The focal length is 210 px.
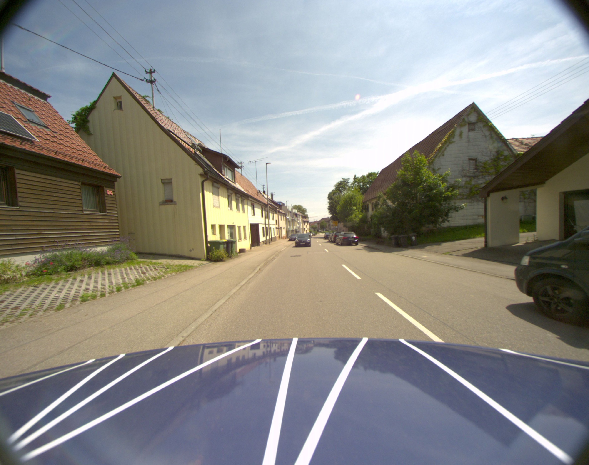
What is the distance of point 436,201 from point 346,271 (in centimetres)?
1134

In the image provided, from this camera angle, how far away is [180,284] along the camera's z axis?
20.7 feet

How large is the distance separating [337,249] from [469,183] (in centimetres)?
1174

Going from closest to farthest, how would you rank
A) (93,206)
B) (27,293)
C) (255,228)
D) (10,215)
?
(27,293) → (10,215) → (93,206) → (255,228)

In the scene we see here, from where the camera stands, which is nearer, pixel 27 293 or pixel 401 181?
pixel 27 293

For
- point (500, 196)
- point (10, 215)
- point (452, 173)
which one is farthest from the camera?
point (452, 173)

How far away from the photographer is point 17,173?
18.2ft

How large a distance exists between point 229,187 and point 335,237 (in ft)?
58.0

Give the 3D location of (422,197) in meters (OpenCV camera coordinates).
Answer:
(9.41, -2.78, 15.37)

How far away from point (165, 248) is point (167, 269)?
2.58 m

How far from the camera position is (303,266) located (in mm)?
10010

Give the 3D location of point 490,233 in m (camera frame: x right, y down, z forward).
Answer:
(9.90, -0.07, 10.53)

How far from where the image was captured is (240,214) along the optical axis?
53.5ft

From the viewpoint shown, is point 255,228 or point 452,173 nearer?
point 452,173

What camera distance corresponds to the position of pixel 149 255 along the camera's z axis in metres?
10.3

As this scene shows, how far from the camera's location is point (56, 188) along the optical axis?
6.41m

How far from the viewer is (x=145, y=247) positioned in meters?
10.3

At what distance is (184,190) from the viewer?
9.97 meters

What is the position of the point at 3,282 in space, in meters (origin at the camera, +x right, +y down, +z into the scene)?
(-7.13, 1.17, 5.06)

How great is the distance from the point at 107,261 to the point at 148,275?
166 centimetres

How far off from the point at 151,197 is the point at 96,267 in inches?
171

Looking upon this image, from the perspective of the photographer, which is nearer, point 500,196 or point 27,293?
point 27,293

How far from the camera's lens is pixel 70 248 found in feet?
22.0
